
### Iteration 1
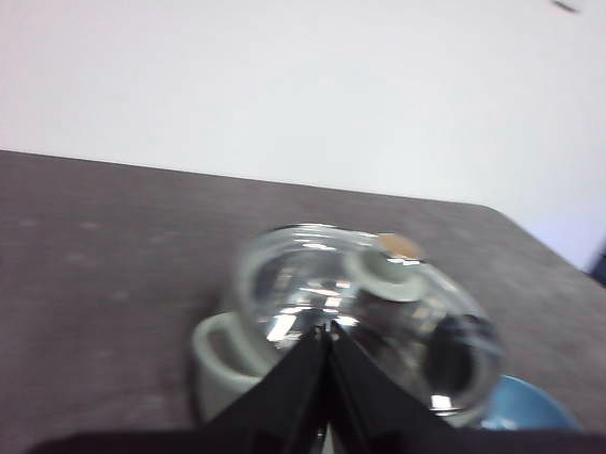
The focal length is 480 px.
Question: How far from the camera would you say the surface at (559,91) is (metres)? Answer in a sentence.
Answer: The scene depth at the surface at (559,91) is 1.09 meters.

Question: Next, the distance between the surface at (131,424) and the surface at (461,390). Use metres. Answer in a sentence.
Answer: A string stretched from the surface at (131,424) to the surface at (461,390) would measure 0.27 meters.

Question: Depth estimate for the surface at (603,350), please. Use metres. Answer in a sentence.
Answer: The range from the camera to the surface at (603,350) is 0.74 meters.

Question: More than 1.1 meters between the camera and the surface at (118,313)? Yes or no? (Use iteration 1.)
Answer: No

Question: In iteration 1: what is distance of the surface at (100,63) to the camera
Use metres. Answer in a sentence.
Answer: In camera coordinates, the surface at (100,63) has a depth of 0.71 meters.


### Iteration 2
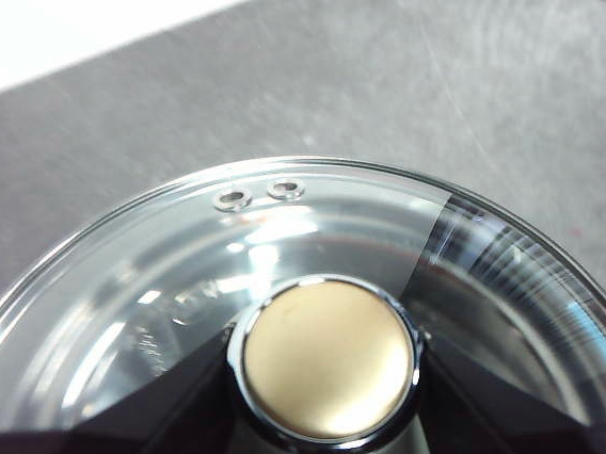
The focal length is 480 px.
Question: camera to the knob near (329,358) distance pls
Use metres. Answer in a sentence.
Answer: Along the camera's viewing axis, the knob near (329,358) is 0.10 meters out.

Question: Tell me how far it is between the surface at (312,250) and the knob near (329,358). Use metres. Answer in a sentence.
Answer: The real-world distance between the surface at (312,250) and the knob near (329,358) is approximately 0.08 meters.

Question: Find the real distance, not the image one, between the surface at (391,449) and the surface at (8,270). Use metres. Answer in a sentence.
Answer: The real-world distance between the surface at (391,449) and the surface at (8,270) is approximately 0.38 meters.


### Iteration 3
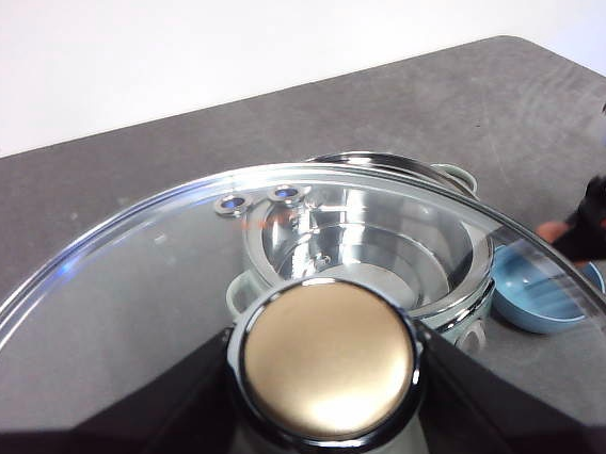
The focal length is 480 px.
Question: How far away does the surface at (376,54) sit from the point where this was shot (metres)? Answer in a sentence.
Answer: The scene depth at the surface at (376,54) is 1.01 meters.

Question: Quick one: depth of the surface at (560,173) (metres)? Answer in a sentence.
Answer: The scene depth at the surface at (560,173) is 0.73 meters.

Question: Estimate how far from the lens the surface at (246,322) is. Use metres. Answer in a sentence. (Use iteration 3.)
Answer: The surface at (246,322) sits 0.10 meters from the camera.

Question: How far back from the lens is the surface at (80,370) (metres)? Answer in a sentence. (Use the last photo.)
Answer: Looking through the camera, the surface at (80,370) is about 0.47 meters away.


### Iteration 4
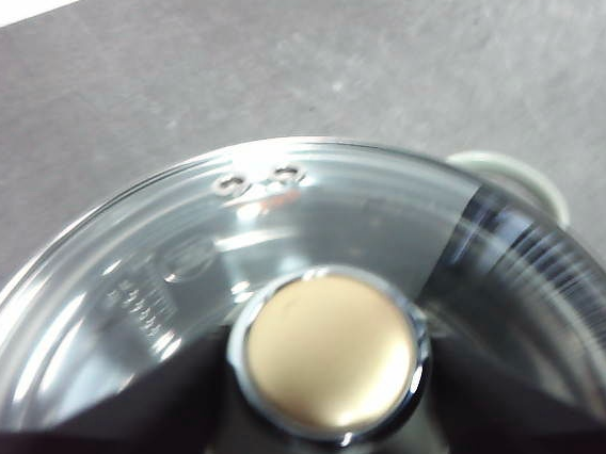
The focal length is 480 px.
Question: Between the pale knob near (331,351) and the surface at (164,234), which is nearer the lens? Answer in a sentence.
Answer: In the depth comparison of the surface at (164,234) and the pale knob near (331,351), the closer one is the pale knob near (331,351).

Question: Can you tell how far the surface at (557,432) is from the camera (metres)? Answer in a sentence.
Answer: From the viewpoint of this photo, the surface at (557,432) is 0.07 meters away.

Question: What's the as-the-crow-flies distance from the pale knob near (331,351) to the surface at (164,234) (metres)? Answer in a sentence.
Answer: In the real scene, the pale knob near (331,351) and the surface at (164,234) are separated by 0.09 meters, point to point.

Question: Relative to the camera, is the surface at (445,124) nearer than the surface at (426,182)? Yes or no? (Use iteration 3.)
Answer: No

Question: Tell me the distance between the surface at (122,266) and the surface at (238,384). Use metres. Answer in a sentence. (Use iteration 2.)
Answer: The actual distance between the surface at (122,266) and the surface at (238,384) is close to 0.08 meters.


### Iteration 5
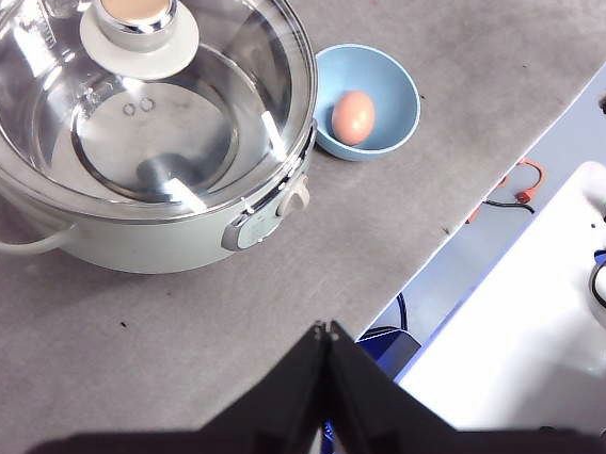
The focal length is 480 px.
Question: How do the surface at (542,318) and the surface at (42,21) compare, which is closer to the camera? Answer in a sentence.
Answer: Between the surface at (542,318) and the surface at (42,21), the one closer to the camera is the surface at (42,21).

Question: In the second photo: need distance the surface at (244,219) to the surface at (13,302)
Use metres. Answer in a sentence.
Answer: The estimated distance from the surface at (13,302) to the surface at (244,219) is 0.08 meters.

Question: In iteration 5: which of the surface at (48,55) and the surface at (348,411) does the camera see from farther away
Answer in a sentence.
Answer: As for the surface at (48,55) and the surface at (348,411), the farther away is the surface at (48,55).

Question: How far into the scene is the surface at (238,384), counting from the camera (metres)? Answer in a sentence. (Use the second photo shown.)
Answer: The z-distance from the camera to the surface at (238,384) is 0.10 meters.

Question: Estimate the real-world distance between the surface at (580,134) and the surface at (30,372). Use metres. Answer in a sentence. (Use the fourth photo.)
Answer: As the crow flies, the surface at (580,134) to the surface at (30,372) is 0.44 meters.

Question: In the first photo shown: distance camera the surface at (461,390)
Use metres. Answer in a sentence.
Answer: The picture puts the surface at (461,390) at a depth of 0.39 meters.

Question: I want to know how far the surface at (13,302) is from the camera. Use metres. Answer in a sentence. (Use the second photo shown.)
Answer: Along the camera's viewing axis, the surface at (13,302) is 0.15 meters out.

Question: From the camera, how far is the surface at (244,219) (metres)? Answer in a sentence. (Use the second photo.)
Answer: The surface at (244,219) sits 0.18 meters from the camera.

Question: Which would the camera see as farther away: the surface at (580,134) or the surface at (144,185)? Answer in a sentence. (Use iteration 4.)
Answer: In terms of distance to the camera, between the surface at (580,134) and the surface at (144,185) the larger belongs to the surface at (580,134).

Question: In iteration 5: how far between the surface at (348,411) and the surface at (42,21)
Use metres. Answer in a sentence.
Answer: From the surface at (348,411) to the surface at (42,21) it is 0.39 meters.

